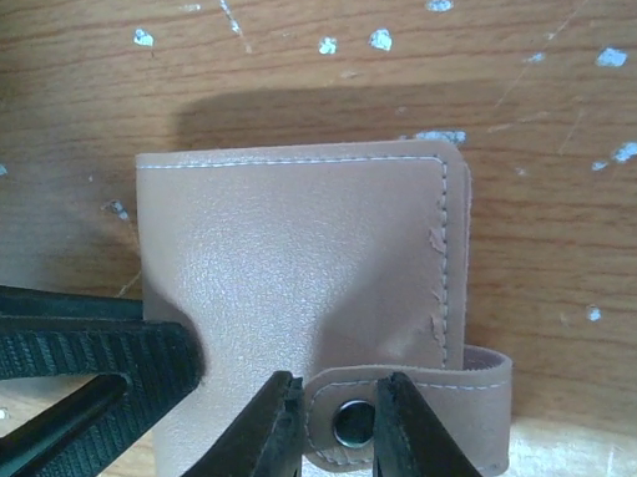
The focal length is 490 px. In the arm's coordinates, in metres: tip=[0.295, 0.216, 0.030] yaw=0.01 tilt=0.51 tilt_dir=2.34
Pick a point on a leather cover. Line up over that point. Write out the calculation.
Leather cover: pixel (313, 262)
Going straight down, the gripper lands at: (343, 391)
Error right in the image: about -0.007 m
Error up in the image: about 0.025 m
Image right, in the arm's axes = (cos(yaw), sin(yaw)) = (cos(0.01), sin(0.01)) = (1.000, 0.010)
Image up, in the arm's axes = (-sin(yaw), cos(yaw)) = (-0.010, 1.000)
Move = error right * image right + error up * image up = -0.007 * (1.000, 0.010) + 0.025 * (-0.010, 1.000) = (-0.007, 0.025) m
Goal = tip + move = (0.295, 0.216) + (-0.007, 0.025) = (0.288, 0.241) m
Length of the move = sqrt((-0.007)^2 + 0.025^2) = 0.026 m
Lined up to begin with (within 0.02 m)? 0.026 >= 0.02, so no
